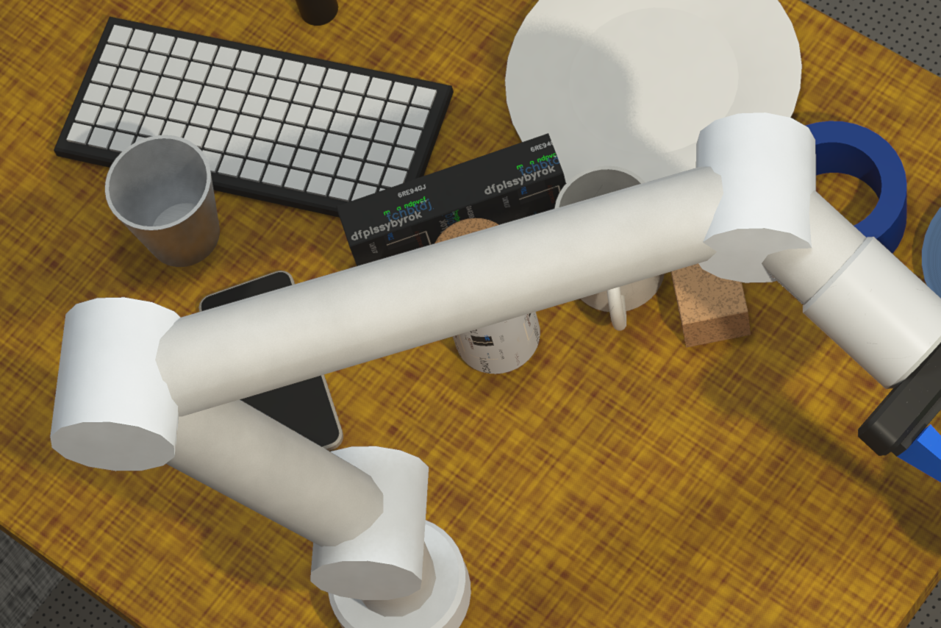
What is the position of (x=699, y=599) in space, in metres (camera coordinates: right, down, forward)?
(0.166, 0.207, 2.020)

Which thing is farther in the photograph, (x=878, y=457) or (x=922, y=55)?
(x=922, y=55)

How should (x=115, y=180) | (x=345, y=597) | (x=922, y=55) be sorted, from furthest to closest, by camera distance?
1. (x=922, y=55)
2. (x=115, y=180)
3. (x=345, y=597)

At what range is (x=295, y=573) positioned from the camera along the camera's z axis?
6.806 ft

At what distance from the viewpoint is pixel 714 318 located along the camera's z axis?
6.800 ft

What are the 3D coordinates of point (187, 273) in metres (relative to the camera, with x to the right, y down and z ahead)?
(-0.223, -0.032, 2.200)

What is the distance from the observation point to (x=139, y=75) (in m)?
2.272

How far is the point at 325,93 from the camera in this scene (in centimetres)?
223.6

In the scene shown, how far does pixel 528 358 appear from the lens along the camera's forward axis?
211.7 cm

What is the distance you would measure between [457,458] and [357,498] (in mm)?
235

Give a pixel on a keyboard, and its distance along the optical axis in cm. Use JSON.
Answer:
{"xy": [256, 115], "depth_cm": 223.8}

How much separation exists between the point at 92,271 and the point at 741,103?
53.1 centimetres

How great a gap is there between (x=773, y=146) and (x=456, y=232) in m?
0.318

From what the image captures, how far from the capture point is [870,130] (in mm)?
2115

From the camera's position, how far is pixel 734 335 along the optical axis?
210.3cm

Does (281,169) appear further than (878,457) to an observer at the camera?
Yes

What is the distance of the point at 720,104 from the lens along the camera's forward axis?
2195mm

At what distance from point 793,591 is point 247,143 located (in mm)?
574

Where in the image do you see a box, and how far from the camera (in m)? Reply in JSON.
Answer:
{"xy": [454, 200], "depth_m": 2.094}
